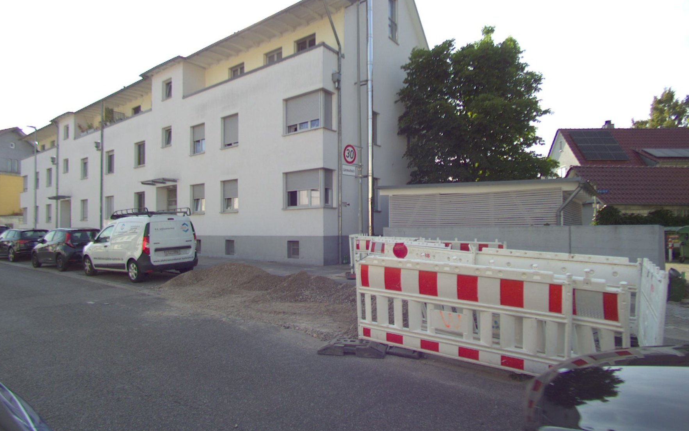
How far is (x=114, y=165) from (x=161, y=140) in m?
5.34

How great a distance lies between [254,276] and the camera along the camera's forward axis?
919 centimetres

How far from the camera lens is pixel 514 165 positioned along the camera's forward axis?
15.3 metres

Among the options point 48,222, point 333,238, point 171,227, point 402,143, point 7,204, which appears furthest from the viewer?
point 7,204

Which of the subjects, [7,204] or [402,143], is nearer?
[402,143]

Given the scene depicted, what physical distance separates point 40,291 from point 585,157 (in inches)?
1251

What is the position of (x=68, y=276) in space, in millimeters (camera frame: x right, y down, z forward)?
(-8595, 1850, 11811)

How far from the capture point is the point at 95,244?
37.3 ft

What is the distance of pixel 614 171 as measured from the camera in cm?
2118

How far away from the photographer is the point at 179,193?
61.5 ft

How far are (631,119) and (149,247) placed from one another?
43.4 metres

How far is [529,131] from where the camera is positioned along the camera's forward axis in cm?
1785

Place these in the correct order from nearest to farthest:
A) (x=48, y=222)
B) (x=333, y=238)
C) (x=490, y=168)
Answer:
(x=333, y=238) < (x=490, y=168) < (x=48, y=222)

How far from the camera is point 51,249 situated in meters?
13.0

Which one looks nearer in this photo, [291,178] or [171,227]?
[171,227]

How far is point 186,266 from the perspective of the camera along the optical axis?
10599 millimetres

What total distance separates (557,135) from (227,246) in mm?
27363

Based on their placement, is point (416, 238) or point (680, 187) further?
point (680, 187)

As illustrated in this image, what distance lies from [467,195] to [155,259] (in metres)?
8.54

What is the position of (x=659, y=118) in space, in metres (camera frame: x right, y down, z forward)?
(27.14, -8.10, 34.59)

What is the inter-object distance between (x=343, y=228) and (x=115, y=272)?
7456mm

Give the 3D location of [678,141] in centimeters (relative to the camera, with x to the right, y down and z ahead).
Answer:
(2490, -533, 2996)

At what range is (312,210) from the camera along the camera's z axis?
1370 centimetres
